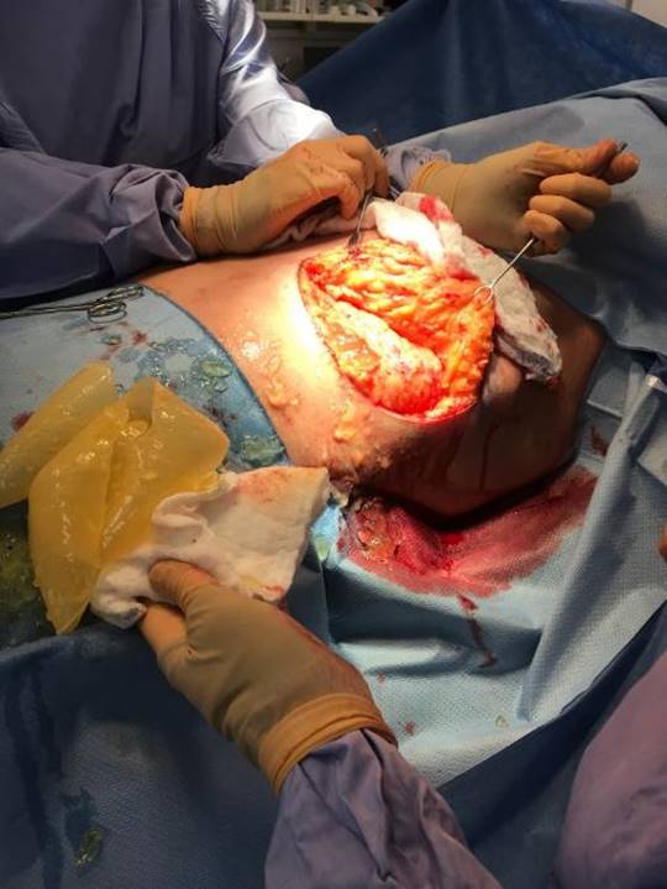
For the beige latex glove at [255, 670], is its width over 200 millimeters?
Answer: no
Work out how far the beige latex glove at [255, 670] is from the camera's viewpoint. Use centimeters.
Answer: 75.9
